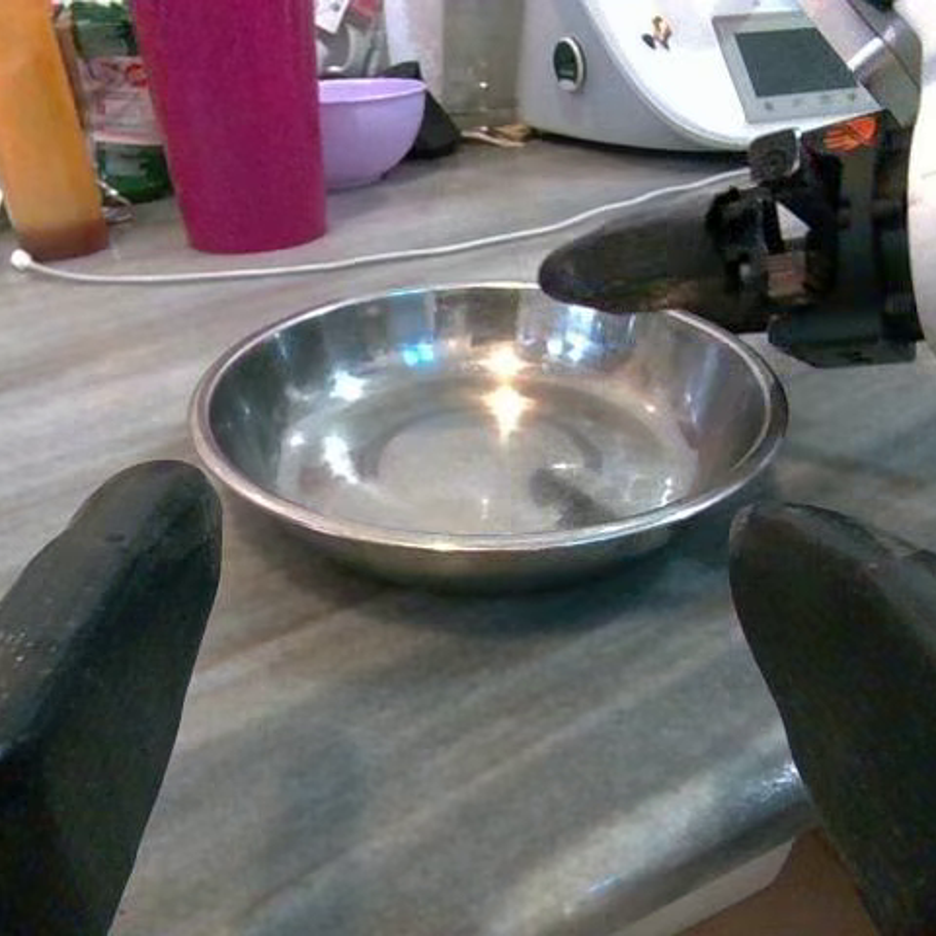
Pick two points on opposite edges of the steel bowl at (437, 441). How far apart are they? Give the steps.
True size ≈ 13.3 cm
Edge pixels: (204, 460), (787, 413)
Size in pixels = √((787 − 204)² + (460 − 413)²) = 585 px
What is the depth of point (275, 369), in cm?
24.6
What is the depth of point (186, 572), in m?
0.088
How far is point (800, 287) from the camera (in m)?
0.195
